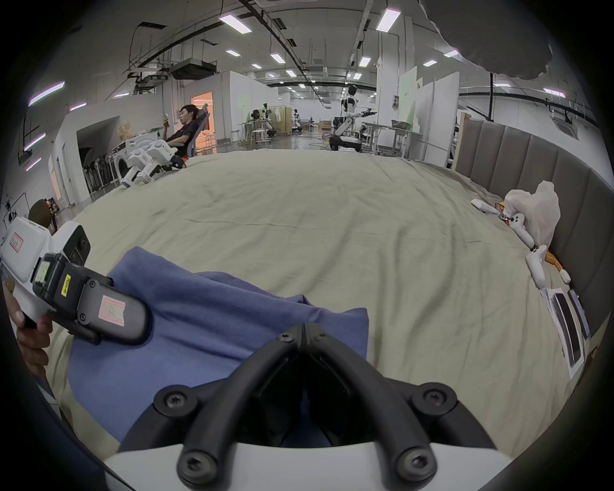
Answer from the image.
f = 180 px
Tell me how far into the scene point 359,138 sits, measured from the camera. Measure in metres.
About 3.60 metres.
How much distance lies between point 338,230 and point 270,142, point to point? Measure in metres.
About 5.54 metres.
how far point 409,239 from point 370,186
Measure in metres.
About 0.21 metres.
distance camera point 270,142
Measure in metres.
About 4.75 metres.
